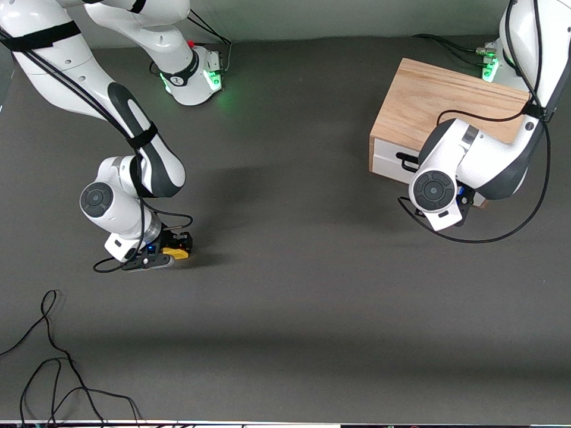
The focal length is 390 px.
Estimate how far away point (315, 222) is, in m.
1.109
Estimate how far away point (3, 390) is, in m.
0.989
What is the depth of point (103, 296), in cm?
105.4
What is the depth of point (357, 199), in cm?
112.7
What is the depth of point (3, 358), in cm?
101.5
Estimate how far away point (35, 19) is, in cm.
60.4
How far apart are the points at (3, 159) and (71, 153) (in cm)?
22.4
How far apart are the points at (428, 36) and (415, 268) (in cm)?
80.8
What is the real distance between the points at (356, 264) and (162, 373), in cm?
56.8
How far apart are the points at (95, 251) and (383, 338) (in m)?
0.844
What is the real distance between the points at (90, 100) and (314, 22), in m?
0.826
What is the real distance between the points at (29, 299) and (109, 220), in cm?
54.3
